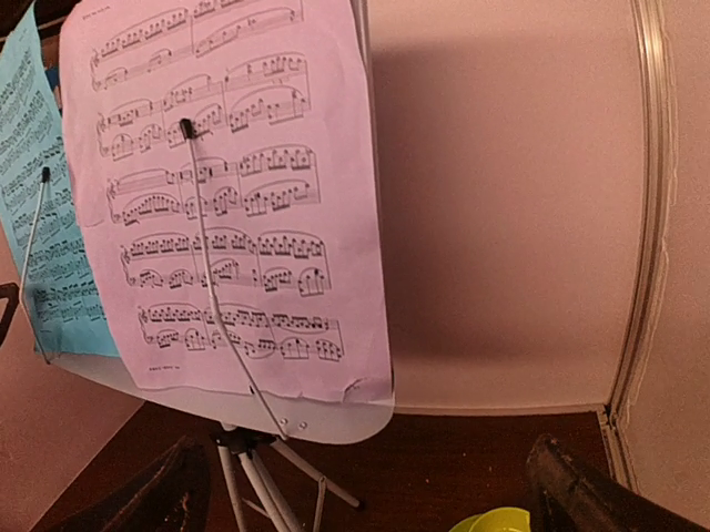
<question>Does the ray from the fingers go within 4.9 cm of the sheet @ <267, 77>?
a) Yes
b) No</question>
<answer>b</answer>
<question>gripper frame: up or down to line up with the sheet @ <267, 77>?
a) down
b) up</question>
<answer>b</answer>
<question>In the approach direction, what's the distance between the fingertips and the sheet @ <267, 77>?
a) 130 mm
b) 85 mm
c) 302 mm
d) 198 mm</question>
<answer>a</answer>
